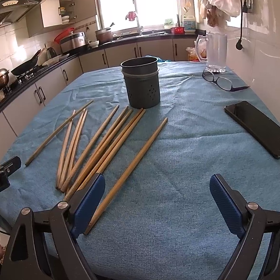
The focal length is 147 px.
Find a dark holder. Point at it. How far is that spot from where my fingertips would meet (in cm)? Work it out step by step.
Where the fingertips would meet: pixel (158, 174), depth ~ 12.9 cm
Dark holder: pixel (141, 82), depth ~ 27.9 cm
Forward = object depth - fingertip depth = 27.9 - 12.9 = 15.0 cm
Right of the fingertips ~ -3.2 cm
Down from the fingertips ~ -13.9 cm
Distance = sqrt(forward**2 + right**2 + down**2) = sqrt(15.0**2 + (-3.2)**2 + (-13.9)**2) = 20.7 cm
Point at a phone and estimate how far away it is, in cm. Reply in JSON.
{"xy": [259, 128], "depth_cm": 22.8}
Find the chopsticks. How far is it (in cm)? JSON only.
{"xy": [89, 145], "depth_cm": 23.6}
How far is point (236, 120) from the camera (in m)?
0.260
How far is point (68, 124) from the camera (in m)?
0.307
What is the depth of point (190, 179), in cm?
18.2
